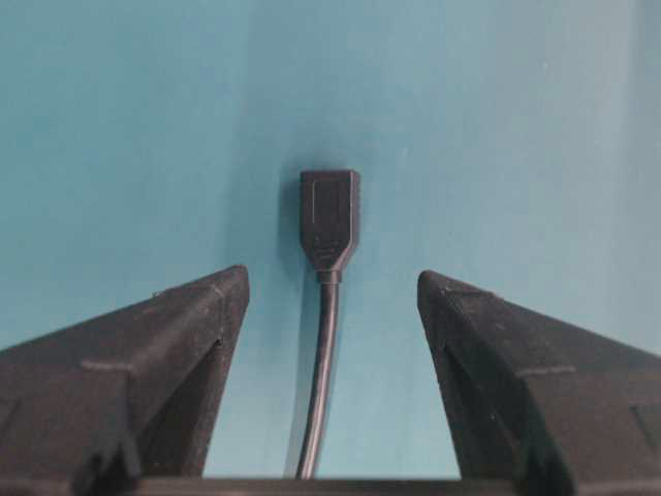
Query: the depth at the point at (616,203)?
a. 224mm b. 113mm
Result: a
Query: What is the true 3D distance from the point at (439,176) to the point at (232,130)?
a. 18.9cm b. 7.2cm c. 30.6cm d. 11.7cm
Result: b
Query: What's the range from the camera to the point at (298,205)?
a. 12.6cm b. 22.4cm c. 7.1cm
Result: b
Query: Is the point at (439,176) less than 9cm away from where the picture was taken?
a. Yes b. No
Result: b
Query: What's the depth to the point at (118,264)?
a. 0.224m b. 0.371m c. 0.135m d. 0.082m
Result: a
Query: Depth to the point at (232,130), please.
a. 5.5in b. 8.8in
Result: b
